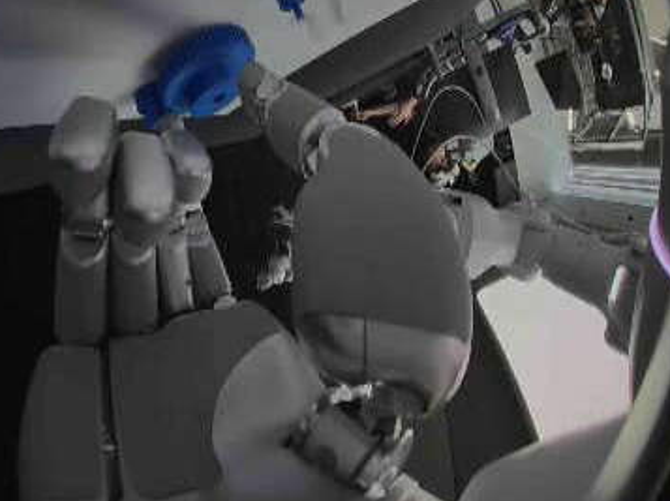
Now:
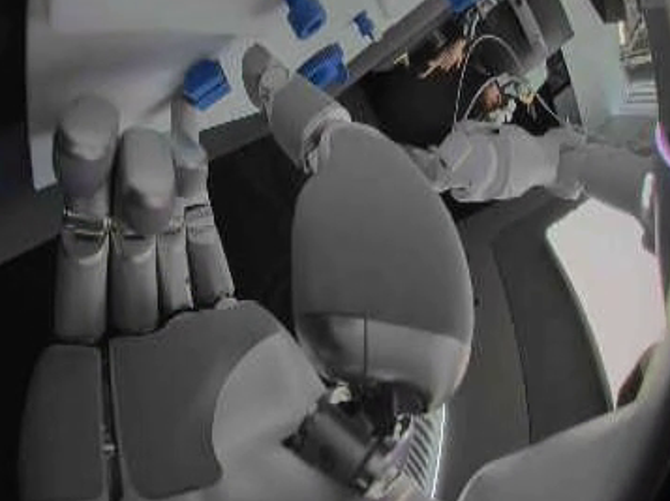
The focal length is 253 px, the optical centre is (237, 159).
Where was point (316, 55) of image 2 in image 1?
[195, 33]
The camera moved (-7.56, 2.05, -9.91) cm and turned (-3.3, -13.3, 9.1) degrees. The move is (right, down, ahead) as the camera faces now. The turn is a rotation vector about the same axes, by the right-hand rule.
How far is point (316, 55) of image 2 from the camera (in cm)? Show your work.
Match in image 1: (195, 33)
Lens distortion: too large to triangulate
Estimated depth ~ 22.3 cm
